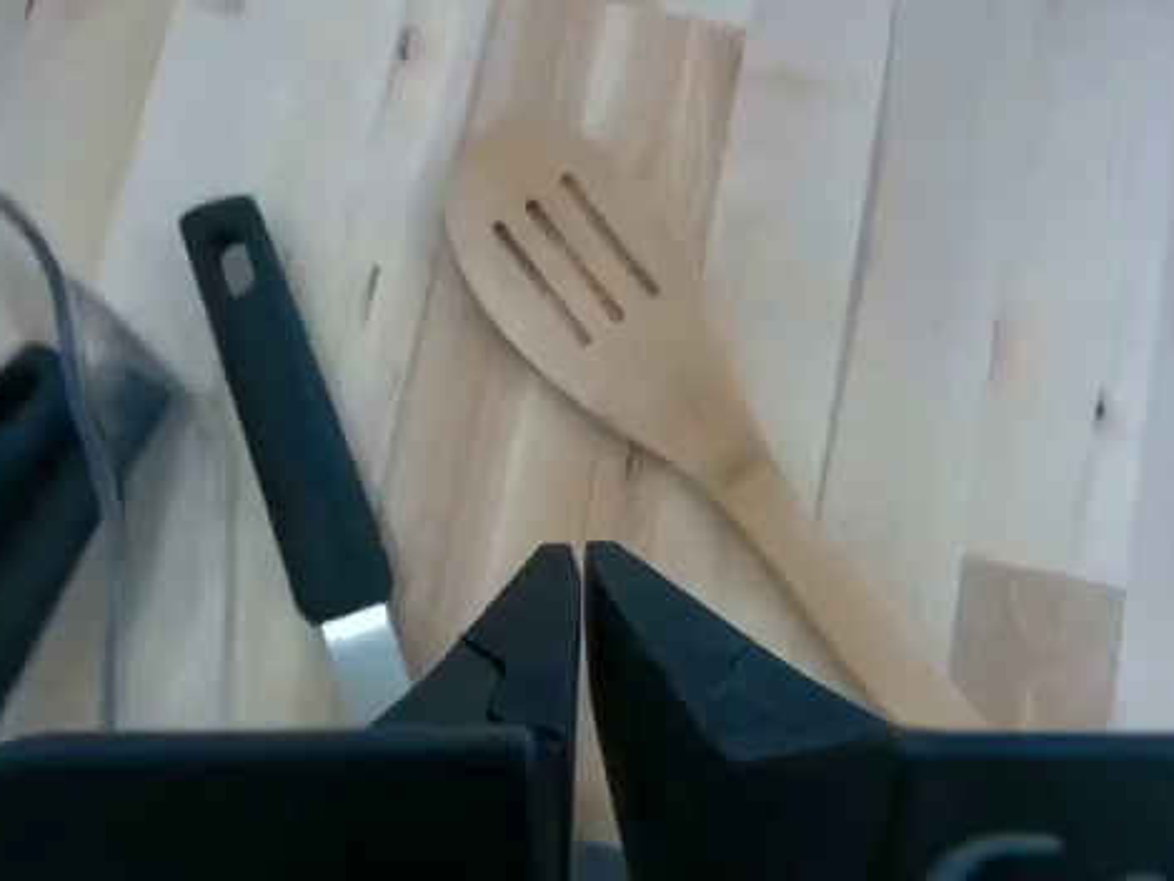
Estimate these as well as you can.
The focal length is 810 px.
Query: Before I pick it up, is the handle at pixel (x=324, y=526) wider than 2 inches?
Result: No
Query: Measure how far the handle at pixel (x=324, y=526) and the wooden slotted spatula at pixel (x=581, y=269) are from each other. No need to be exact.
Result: ~4 inches
